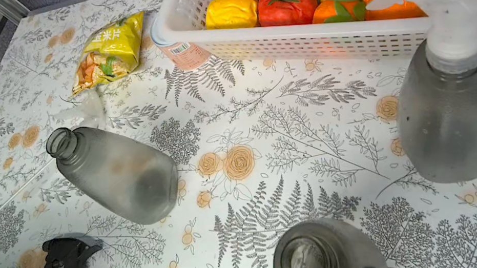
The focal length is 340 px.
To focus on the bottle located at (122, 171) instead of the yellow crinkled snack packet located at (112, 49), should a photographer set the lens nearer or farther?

Nearer.

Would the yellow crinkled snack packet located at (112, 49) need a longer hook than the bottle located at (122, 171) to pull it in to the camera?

Yes.

